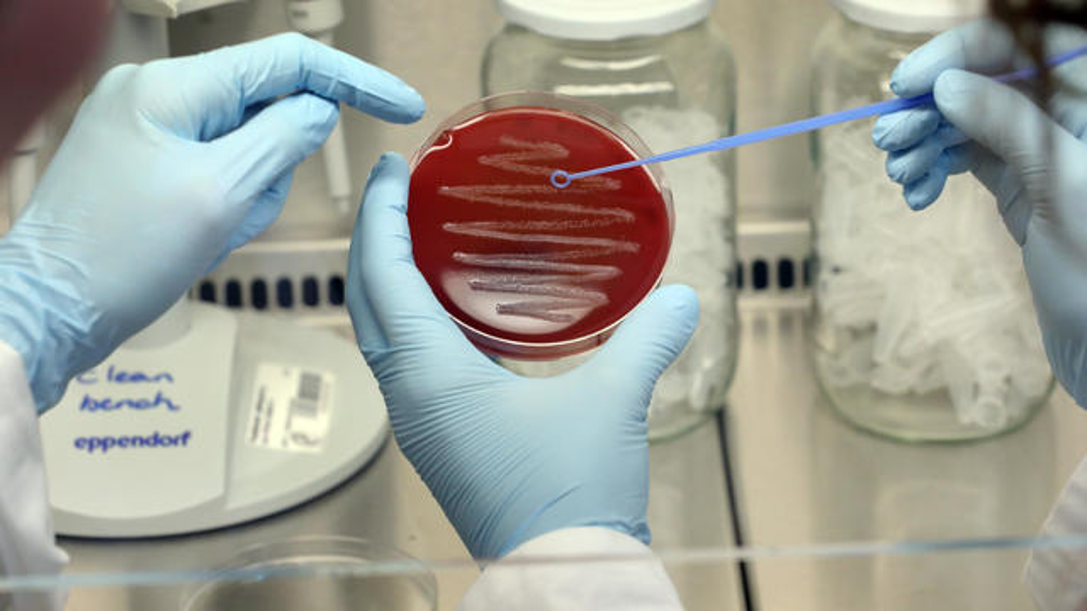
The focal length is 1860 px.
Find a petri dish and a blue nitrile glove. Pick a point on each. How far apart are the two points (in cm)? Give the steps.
Petri dish: pixel (537, 224), depth ≈ 64.1 cm
Blue nitrile glove: pixel (505, 413), depth ≈ 60.6 cm
Difference across the image ≈ 6.4 cm
Depth difference = 64.1 - 60.6 = 3.5 cm
Distance = sqrt(difference across the image^2 + depth difference^2) = sqrt(6.4^2 + 3.5^2) = 7.3 cm
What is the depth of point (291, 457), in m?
0.746
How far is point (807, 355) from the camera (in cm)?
82.0
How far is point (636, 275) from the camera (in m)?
0.640
